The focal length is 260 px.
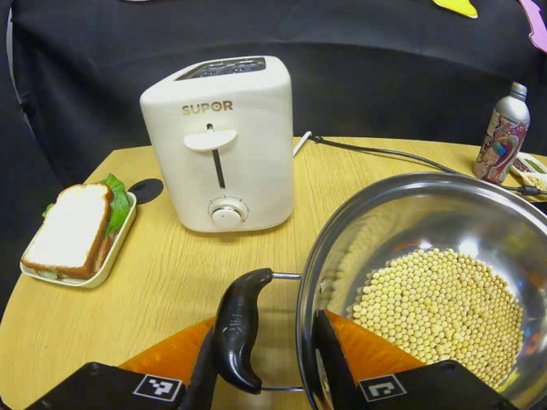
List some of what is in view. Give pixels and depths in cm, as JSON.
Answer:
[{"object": "sandwich", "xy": [74, 230], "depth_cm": 19.9}, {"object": "wooden table", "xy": [135, 294], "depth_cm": 18.8}, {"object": "toaster", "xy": [220, 145], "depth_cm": 16.4}, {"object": "pot", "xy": [442, 286], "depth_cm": 17.9}]

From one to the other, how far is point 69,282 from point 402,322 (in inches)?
11.52

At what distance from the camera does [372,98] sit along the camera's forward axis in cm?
47.4

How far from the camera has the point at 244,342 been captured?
0.344 feet

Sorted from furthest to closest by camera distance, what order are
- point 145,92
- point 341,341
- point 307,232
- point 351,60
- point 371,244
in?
point 351,60, point 307,232, point 371,244, point 145,92, point 341,341

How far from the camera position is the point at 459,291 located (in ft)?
0.564

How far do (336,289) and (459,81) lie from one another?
63.1 centimetres

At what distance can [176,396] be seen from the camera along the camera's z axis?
0.056 m

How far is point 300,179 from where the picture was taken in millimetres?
315

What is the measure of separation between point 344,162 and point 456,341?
28.5cm

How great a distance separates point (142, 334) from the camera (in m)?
0.160

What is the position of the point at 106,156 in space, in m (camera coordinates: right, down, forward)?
(-0.365, -0.123, 0.471)

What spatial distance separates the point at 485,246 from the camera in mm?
192

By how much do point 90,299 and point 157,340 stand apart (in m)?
0.086

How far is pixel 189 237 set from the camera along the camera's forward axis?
0.788 feet

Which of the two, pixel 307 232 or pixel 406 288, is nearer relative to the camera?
pixel 406 288

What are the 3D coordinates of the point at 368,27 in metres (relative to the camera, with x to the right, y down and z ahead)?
(0.184, -0.401, 0.371)

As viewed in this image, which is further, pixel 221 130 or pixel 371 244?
pixel 371 244
